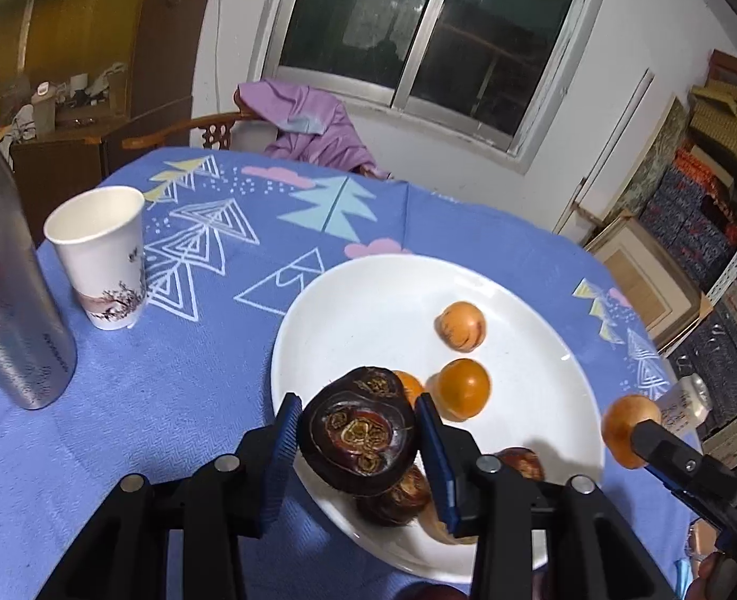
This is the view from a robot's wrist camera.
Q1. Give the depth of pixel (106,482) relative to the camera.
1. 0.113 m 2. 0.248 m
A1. 1

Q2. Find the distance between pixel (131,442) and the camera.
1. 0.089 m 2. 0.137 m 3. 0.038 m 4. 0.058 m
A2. 2

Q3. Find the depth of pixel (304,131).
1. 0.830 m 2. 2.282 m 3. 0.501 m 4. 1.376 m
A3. 1

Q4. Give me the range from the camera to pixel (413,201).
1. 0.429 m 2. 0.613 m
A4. 1

